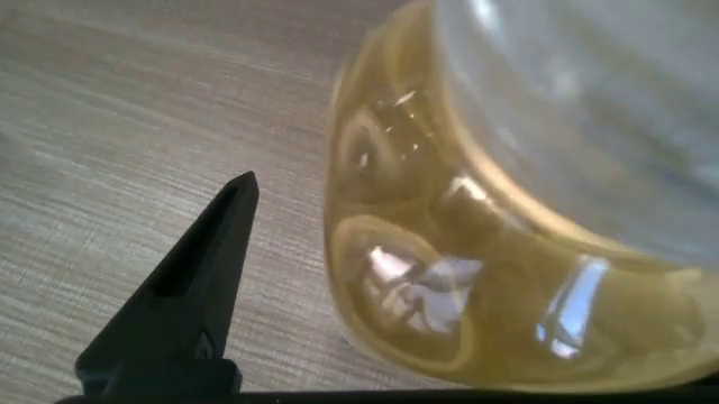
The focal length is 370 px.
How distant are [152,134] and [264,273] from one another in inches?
4.21

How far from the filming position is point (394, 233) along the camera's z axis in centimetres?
18.4

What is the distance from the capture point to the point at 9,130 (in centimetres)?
20.9

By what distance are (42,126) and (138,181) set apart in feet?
0.23

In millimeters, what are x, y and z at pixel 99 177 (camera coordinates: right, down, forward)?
(-144, -12, 202)

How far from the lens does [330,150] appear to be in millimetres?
211

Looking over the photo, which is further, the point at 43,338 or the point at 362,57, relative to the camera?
the point at 362,57

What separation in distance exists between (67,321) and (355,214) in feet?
0.49

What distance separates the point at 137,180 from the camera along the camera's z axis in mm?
204

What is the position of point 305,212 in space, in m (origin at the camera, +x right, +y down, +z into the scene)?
(-0.029, 0.007, 0.203)

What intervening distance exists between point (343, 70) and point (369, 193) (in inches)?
3.76

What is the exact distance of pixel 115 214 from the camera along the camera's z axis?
0.20m

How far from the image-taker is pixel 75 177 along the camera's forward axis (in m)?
0.20

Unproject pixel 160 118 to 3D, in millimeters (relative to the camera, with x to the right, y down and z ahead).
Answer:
(-118, -49, 216)

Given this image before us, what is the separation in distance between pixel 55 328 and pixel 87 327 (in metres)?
0.01

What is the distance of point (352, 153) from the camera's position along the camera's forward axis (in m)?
0.20

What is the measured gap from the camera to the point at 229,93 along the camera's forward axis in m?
0.23

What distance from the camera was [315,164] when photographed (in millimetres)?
213

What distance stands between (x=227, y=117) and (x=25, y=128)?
0.12 m
